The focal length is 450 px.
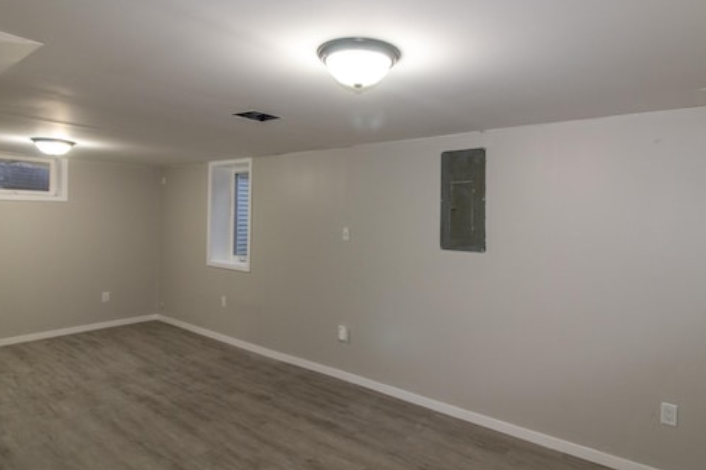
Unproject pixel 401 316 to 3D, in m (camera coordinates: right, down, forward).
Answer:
(0.43, 0.70, 3.90)

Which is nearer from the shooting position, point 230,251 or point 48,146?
point 48,146

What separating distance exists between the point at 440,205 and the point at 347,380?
6.33ft

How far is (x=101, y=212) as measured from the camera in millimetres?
6144

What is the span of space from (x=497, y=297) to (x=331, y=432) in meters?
1.57

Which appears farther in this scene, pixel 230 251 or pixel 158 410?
pixel 230 251

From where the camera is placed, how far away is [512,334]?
3.22 m

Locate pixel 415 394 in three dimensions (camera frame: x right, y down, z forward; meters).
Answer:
(0.54, 1.36, 3.81)

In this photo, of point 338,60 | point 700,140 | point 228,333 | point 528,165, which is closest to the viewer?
point 338,60

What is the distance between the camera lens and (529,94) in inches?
92.5

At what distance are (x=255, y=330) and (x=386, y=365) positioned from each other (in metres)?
1.89

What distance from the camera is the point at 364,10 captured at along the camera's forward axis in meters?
1.46

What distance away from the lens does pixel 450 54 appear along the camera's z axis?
6.00ft

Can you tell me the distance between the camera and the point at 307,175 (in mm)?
4671

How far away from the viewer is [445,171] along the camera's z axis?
358 cm

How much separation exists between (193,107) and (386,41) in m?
1.62

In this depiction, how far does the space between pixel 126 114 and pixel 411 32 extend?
7.61 ft

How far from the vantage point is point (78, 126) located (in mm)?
3634

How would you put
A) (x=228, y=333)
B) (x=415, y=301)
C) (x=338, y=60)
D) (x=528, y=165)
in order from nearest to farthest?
(x=338, y=60) → (x=528, y=165) → (x=415, y=301) → (x=228, y=333)

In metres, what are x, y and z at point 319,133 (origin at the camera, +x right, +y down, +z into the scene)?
(-0.27, -0.83, 3.67)

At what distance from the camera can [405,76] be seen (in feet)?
6.99

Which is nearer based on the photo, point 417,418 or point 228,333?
point 417,418

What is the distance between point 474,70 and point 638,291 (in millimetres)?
1774
